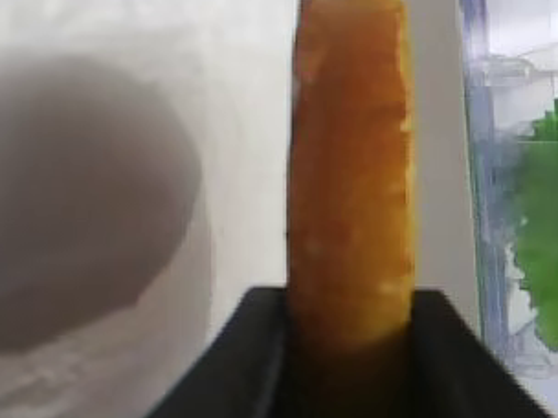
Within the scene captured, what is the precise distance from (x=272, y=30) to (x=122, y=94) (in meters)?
0.048

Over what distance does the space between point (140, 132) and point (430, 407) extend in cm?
11.1

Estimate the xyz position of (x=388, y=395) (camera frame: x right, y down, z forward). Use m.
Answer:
(0.013, 0.022, 0.107)

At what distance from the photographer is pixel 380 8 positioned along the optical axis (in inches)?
4.55

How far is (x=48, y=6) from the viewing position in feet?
0.554

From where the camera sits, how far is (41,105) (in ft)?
0.557

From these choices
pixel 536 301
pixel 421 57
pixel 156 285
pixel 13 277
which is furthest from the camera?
pixel 536 301

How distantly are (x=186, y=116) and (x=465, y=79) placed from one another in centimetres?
8.5

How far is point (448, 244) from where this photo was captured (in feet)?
0.838

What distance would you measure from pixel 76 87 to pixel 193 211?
0.041 m

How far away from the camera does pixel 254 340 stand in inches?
3.99

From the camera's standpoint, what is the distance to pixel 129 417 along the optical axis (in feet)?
0.637

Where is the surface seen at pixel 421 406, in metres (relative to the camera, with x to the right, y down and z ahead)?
(0.015, 0.021, 0.098)

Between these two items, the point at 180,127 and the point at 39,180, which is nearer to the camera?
the point at 39,180

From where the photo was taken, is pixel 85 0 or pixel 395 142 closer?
pixel 395 142

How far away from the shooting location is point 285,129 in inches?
8.74

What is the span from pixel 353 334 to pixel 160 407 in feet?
0.087

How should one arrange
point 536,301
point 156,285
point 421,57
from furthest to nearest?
1. point 536,301
2. point 421,57
3. point 156,285

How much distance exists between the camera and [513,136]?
30.1 cm

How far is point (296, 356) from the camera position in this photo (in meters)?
0.109

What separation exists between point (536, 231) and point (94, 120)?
17.6 centimetres

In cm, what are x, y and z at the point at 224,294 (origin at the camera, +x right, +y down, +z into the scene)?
(-1.2, 2.0, 21.2)
